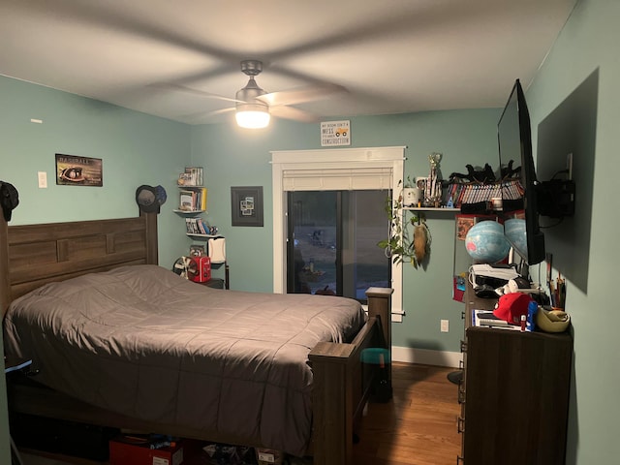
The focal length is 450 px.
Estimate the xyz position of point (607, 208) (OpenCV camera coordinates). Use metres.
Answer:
(0.96, -0.08, 1.44)

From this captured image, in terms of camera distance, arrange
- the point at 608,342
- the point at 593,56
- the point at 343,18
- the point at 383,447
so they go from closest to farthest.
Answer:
the point at 608,342, the point at 593,56, the point at 343,18, the point at 383,447

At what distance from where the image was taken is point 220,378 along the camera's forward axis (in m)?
2.39

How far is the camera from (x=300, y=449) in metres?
2.25

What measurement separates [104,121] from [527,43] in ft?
10.5

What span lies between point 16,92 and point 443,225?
3548mm

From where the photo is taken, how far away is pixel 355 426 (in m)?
2.89

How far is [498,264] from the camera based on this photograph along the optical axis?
125 inches

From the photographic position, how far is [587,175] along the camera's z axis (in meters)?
1.65

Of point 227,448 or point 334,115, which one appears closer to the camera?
point 227,448

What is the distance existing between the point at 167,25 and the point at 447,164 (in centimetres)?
282

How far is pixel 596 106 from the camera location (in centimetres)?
158

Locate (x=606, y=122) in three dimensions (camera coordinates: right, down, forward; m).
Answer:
(0.97, -0.36, 1.46)

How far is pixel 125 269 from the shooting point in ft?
12.1

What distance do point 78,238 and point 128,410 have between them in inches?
60.9

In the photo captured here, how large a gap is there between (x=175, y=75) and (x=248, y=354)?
1.86 meters

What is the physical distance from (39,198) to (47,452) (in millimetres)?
1713

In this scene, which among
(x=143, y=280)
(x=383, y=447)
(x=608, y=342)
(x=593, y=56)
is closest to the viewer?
(x=608, y=342)

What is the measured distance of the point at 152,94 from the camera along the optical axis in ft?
11.4

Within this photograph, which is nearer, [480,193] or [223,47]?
[223,47]

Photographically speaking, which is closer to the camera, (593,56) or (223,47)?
(593,56)

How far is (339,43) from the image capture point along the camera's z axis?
7.68 ft

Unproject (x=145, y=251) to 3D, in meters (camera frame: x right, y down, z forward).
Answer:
(-1.54, 0.18, 4.20)
